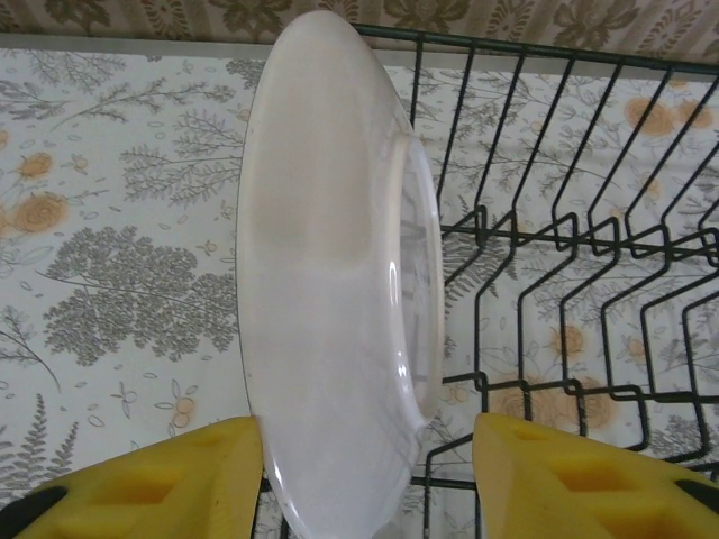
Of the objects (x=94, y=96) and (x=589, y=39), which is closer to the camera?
(x=94, y=96)

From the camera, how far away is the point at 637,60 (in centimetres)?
21.5

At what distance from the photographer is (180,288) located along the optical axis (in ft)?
0.901

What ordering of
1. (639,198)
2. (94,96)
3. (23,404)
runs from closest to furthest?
(23,404) < (639,198) < (94,96)

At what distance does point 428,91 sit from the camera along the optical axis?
0.348 meters

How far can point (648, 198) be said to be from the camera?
12.74 inches

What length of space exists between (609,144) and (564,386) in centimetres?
19.8

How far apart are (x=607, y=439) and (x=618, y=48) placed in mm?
337

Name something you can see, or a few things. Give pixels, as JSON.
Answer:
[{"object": "white plate", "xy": [327, 282]}]

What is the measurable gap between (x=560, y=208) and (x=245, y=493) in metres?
0.299

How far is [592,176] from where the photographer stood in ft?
1.075

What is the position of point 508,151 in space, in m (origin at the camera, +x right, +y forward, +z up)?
(0.110, 0.331, 0.090)

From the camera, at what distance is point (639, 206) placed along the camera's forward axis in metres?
0.320

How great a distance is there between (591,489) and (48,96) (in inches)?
15.94

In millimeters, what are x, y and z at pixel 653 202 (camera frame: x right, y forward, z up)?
(216, 323, 49)

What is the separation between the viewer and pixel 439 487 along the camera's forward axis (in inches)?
9.52

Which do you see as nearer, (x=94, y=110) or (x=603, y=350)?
(x=603, y=350)

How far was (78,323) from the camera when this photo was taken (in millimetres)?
262
